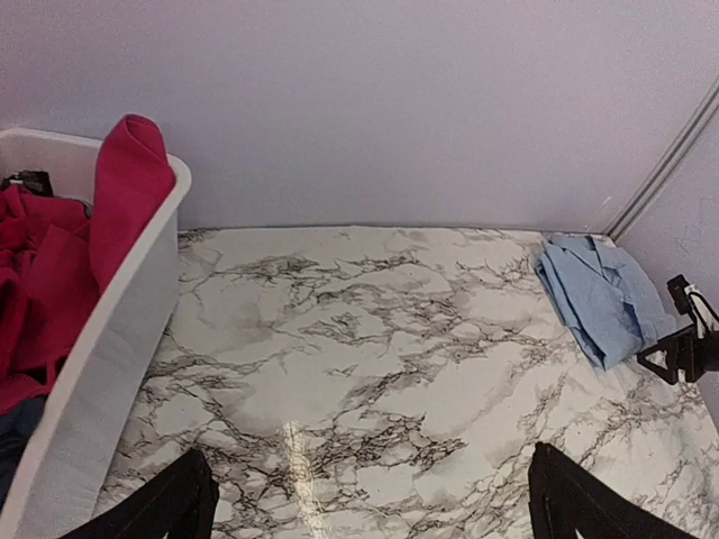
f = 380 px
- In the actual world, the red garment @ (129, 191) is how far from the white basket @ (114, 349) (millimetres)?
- approx. 118 millimeters
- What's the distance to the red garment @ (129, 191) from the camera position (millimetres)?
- approx. 244 millimeters
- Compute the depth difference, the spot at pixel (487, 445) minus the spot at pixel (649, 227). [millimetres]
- approx. -296 millimeters
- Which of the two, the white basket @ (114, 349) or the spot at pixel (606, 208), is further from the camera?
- the spot at pixel (606, 208)
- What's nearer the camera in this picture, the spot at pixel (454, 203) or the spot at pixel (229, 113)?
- the spot at pixel (229, 113)
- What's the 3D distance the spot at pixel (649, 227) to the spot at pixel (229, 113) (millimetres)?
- approx. 832 millimeters
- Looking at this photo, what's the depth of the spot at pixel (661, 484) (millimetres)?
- approx. 378 millimeters
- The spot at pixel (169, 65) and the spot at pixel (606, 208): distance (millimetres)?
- approx. 799 millimeters
